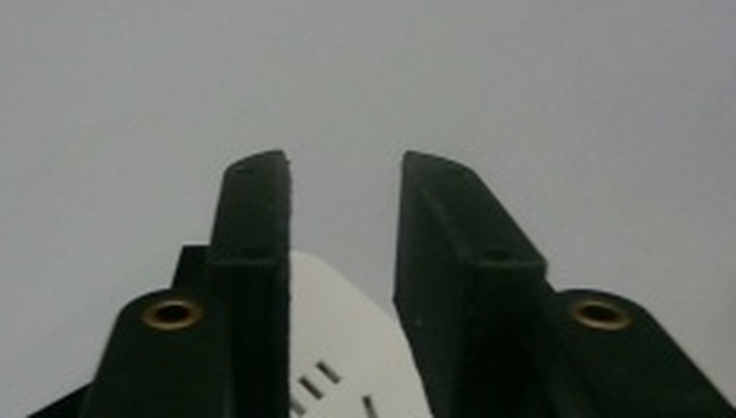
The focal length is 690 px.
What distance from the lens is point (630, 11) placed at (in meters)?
0.349

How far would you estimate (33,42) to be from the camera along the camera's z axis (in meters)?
0.285

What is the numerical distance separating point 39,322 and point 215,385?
0.168 meters

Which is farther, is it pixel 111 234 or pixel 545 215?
pixel 545 215

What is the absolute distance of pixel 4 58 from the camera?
0.276 meters

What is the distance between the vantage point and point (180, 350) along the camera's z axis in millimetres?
67

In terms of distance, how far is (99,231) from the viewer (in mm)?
228

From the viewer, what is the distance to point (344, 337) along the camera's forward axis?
0.182 m

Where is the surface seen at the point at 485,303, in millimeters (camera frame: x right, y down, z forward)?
(13, 11, 79)

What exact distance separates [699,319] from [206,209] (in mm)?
173

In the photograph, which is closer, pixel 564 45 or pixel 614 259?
pixel 614 259

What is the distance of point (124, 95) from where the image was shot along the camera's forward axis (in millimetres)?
271

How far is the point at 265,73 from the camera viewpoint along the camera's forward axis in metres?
0.289

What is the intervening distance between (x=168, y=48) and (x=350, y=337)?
17.2cm

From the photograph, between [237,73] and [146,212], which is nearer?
[146,212]

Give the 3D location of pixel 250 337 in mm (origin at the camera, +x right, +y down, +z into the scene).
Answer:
(-14, 15, 78)

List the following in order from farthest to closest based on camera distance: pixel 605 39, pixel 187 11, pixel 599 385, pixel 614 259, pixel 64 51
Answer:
pixel 605 39 → pixel 187 11 → pixel 64 51 → pixel 614 259 → pixel 599 385

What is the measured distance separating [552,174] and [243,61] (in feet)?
0.443

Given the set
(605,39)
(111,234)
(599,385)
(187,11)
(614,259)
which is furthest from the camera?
(605,39)

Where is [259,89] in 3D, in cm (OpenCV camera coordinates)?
(-4.5, -4.9, 28.2)

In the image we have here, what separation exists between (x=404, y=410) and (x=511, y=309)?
0.328 ft

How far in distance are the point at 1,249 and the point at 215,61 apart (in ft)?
0.394

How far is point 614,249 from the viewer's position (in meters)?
0.254
